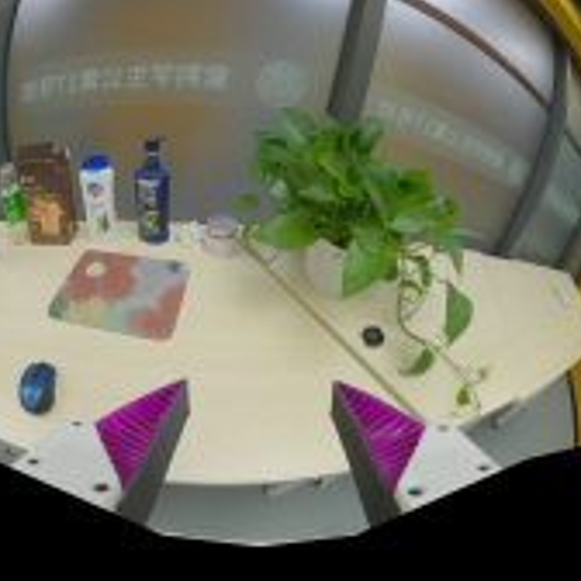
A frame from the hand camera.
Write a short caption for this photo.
Gripper facing a desk with a potted plant
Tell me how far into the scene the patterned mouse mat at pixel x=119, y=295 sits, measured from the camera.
About 0.500 m
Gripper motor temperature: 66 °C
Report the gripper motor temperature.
66 °C
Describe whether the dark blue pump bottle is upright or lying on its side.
The dark blue pump bottle is standing upright.
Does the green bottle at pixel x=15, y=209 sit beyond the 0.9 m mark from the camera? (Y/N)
N
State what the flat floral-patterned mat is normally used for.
Moving a computer mouse on
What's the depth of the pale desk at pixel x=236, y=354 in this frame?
About 0.481 m
